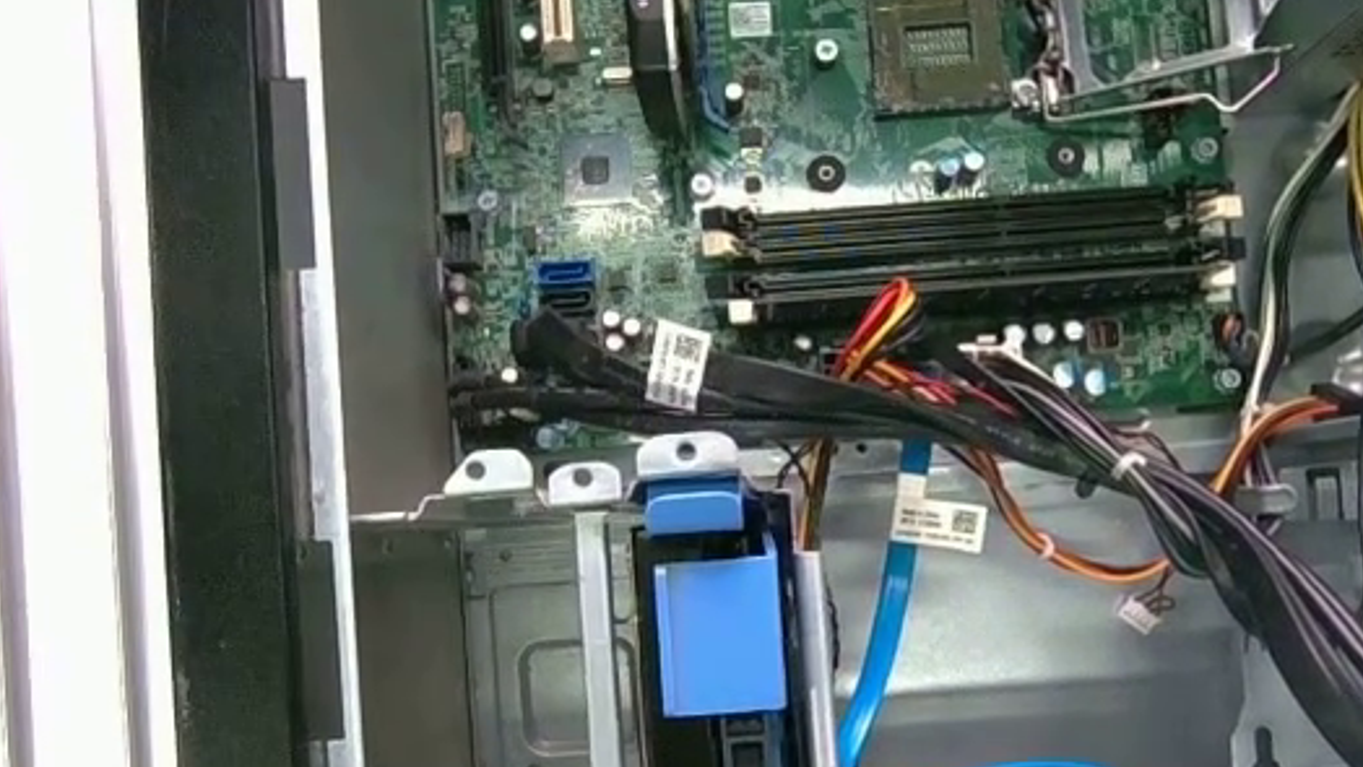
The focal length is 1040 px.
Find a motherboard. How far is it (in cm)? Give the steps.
Pixel: (750, 81)
Edge pixels: (440, 128), (1221, 128)
Size in the image = 1221 − 440 = 781 px
Actual size ≈ 24.2 cm
Distance = focal length × actual size ÷ size in the image = 1040 × 24.2 ÷ 781 = 32.2 cm
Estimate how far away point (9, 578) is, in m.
0.34
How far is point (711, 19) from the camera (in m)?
0.32
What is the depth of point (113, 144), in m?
0.34
